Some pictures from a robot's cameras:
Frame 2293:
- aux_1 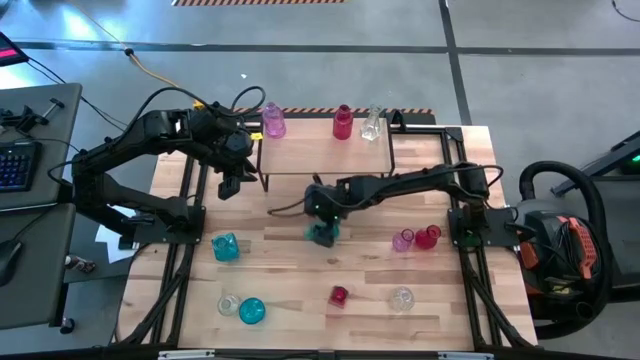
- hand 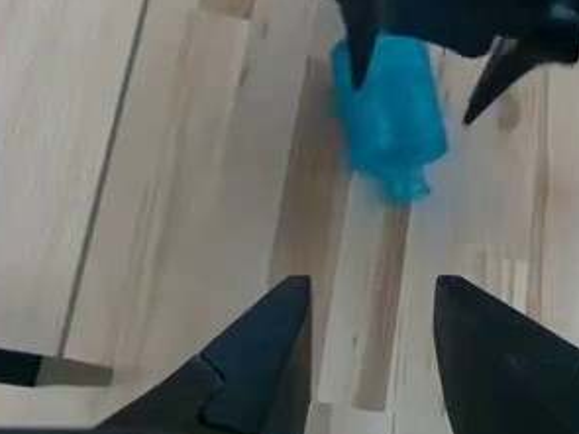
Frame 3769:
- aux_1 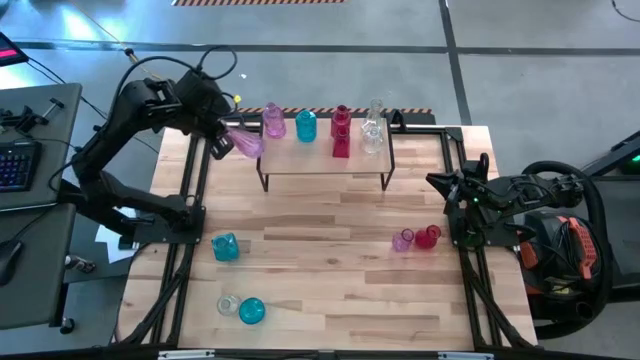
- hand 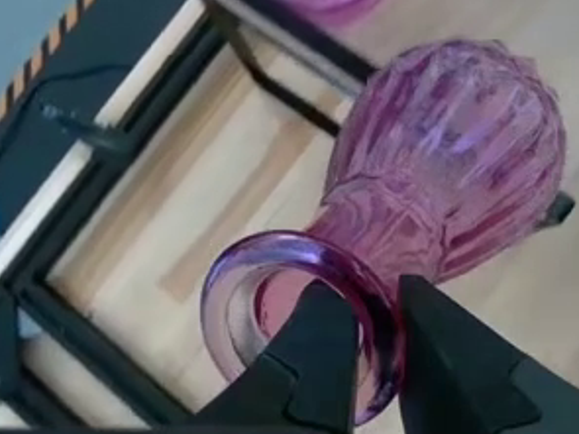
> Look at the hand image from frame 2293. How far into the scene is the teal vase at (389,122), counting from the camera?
Approx. 398 mm
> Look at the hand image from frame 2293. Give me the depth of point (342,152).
Approx. 438 mm
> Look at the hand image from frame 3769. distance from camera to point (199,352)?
Approx. 445 mm
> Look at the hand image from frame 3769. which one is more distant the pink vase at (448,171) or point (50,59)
Point (50,59)
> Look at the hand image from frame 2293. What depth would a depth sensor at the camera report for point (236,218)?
Approx. 420 mm
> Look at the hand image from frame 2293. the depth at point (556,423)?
Approx. 62 mm
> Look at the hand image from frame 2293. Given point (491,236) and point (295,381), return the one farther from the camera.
Point (491,236)
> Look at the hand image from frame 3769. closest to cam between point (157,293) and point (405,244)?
Point (405,244)
